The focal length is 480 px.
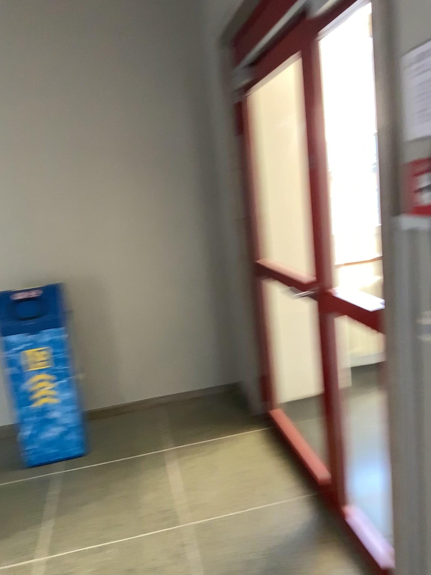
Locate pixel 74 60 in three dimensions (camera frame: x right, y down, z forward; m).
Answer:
(-0.92, -1.46, 3.11)

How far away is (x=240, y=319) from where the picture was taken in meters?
3.63

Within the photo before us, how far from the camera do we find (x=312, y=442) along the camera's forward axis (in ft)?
9.34

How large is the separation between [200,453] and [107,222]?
1661mm

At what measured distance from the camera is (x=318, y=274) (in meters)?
2.06

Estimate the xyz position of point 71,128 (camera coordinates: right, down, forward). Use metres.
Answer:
(-0.96, -1.05, 3.19)

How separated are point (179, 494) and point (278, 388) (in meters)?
1.03

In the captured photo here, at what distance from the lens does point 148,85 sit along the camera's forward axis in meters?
3.23

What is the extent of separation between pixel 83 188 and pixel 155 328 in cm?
111

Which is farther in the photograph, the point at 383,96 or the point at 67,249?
the point at 67,249

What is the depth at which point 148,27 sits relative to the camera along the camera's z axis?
317 cm

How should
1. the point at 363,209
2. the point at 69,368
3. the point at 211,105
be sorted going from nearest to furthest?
the point at 69,368
the point at 211,105
the point at 363,209

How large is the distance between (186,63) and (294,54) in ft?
4.65

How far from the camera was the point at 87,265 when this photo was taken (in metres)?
3.37

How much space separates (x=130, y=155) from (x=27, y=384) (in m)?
1.64

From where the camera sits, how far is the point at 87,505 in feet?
8.20

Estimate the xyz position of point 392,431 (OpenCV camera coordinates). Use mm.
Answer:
(526, 433, 1427)

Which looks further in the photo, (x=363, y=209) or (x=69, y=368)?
(x=363, y=209)

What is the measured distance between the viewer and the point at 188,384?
368cm

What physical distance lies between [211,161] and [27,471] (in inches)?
92.8

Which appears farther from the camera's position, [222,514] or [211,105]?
[211,105]

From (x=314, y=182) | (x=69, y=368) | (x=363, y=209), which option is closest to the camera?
(x=314, y=182)

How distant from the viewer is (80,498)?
256 cm
